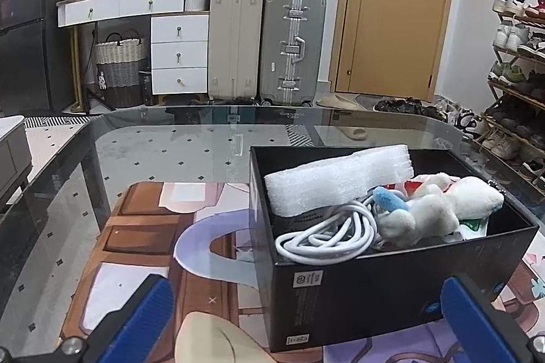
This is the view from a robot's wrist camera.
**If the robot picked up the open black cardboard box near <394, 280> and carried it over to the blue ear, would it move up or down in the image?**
up

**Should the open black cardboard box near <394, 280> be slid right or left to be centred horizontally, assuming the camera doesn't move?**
left

